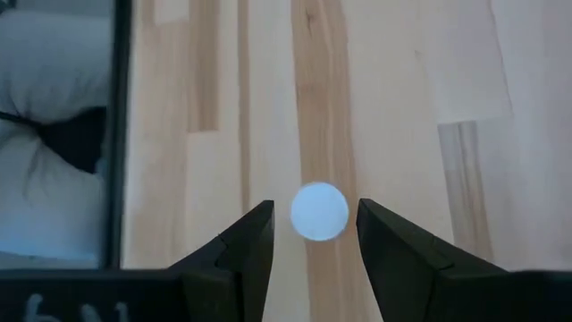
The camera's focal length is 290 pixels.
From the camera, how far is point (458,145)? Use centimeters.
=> Around 17.4 centimeters.
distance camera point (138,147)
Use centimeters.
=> Around 23.0 centimeters.
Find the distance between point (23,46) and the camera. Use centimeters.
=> Around 54.3 centimeters.
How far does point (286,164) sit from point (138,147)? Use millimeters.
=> Around 123 millimeters.
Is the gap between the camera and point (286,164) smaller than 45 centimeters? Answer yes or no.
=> Yes.
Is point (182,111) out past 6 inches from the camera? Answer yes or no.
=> Yes.
